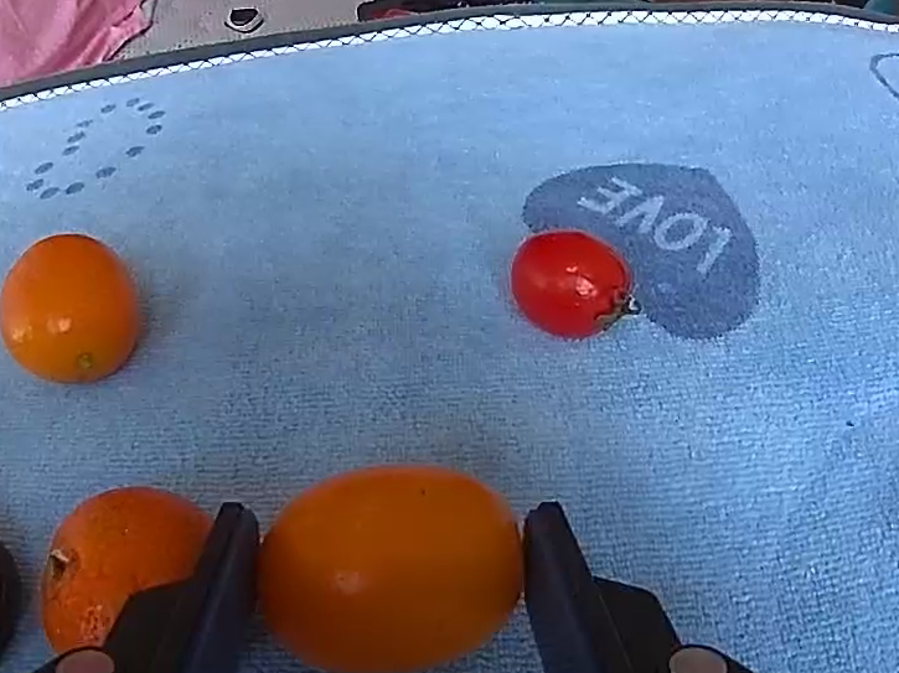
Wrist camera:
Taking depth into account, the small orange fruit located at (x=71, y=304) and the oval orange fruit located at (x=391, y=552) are 10.6 cm apart.
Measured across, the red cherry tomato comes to 2.7 cm.
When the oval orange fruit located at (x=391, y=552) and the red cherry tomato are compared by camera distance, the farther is the red cherry tomato.
